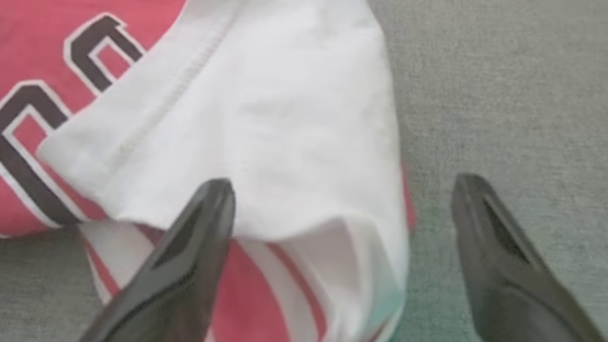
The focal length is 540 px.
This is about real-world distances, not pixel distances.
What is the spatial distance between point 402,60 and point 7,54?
0.474 feet

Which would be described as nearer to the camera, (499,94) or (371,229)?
(371,229)

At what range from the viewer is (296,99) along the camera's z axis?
13.6 cm

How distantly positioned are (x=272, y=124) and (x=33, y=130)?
68mm

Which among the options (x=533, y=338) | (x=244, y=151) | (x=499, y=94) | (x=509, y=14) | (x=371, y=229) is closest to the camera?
(x=533, y=338)

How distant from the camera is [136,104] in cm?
15.4

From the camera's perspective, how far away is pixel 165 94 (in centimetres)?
15.7

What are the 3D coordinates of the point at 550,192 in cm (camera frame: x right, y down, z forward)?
(8.0, 0.7, 17.1)

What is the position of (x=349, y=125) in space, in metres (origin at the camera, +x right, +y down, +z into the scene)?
(0.011, -0.011, 0.128)

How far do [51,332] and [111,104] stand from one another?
62 millimetres

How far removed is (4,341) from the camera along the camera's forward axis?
14.5cm

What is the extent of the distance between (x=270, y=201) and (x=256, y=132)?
2.3cm

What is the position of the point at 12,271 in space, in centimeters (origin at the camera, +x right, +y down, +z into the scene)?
(-8.3, 2.9, 15.9)

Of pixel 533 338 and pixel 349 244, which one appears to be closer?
pixel 533 338

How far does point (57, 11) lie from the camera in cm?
17.5

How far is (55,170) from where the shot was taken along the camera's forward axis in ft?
0.469

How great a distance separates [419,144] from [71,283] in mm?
117

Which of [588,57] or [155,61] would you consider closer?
[155,61]

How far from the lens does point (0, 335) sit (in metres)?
0.146

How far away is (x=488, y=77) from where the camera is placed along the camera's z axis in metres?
0.217

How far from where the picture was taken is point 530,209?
0.167m

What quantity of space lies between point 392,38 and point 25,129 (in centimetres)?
15.3

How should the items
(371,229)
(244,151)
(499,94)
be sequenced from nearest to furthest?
(371,229), (244,151), (499,94)
